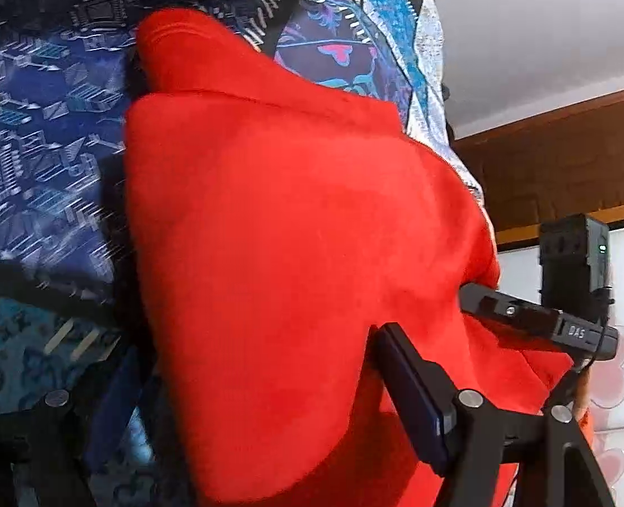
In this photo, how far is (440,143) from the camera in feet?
1.769

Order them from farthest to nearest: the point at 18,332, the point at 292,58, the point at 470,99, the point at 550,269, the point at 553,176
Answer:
the point at 470,99 → the point at 553,176 → the point at 550,269 → the point at 292,58 → the point at 18,332

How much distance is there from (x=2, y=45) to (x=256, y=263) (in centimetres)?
15.1

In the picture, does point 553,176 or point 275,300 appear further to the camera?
point 553,176

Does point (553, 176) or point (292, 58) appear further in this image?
point (553, 176)

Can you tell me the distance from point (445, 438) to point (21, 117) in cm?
18.0

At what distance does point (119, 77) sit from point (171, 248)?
0.094m

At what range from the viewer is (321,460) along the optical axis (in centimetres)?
9.1

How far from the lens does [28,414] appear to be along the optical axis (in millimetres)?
57

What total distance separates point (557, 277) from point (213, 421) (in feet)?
0.975

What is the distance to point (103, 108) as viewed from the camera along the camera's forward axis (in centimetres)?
11.2

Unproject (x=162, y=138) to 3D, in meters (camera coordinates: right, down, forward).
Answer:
(-0.041, -0.032, 0.085)

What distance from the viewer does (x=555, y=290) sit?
250 mm

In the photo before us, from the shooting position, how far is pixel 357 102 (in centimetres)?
22.4

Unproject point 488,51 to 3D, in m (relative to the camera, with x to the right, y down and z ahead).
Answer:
(0.978, -1.037, 1.427)

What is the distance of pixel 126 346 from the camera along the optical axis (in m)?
0.088

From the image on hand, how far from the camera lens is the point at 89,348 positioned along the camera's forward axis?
9.5cm
